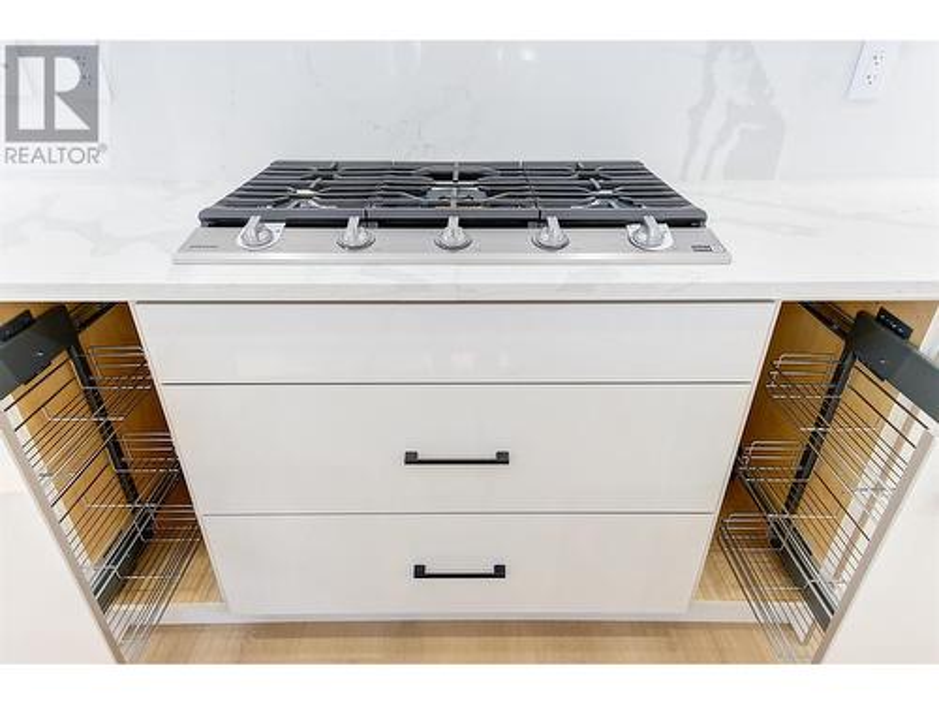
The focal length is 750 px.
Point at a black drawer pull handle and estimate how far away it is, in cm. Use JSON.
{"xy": [455, 460], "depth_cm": 117.8}
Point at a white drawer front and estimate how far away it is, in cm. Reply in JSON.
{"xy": [453, 342], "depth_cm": 108.3}
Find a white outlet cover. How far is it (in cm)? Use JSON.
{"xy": [874, 70], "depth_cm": 143.0}
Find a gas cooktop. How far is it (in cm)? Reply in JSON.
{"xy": [453, 214], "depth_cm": 112.5}
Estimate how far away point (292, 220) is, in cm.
112.3
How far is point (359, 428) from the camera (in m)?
1.155
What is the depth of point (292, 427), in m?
1.152
